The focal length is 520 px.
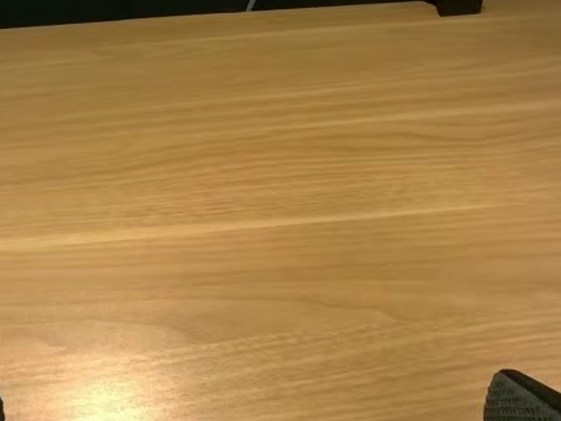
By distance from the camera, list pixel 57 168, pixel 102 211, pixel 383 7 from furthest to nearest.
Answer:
pixel 383 7 → pixel 57 168 → pixel 102 211

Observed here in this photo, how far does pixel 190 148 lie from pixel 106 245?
0.109m

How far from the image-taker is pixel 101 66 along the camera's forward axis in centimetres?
47.6

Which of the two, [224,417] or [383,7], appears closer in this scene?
[224,417]

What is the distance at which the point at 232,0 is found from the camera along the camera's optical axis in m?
0.610

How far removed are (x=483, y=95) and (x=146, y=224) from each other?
0.299m

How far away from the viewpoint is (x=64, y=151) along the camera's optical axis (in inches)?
14.57

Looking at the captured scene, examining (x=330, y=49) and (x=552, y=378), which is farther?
(x=330, y=49)

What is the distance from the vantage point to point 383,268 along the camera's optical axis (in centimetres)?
28.9

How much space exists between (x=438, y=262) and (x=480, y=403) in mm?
85

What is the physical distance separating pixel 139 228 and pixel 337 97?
209 mm

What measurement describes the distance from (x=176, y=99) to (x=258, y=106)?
0.071 metres

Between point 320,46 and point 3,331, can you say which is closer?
point 3,331

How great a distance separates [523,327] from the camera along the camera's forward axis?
10.25 inches

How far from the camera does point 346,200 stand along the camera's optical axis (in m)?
0.332

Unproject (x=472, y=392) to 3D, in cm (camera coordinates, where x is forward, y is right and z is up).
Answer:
(23.2, 8.5, -8.1)

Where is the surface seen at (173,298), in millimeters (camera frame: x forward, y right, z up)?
(268, -57, -47)

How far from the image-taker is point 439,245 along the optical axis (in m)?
0.302

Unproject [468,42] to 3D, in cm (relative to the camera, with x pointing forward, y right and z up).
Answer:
(51.6, 18.2, 16.3)

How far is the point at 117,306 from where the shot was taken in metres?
0.263

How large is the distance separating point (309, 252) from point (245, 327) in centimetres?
6.3

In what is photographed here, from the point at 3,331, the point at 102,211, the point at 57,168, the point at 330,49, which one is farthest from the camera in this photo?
the point at 330,49

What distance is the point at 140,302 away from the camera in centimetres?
26.5
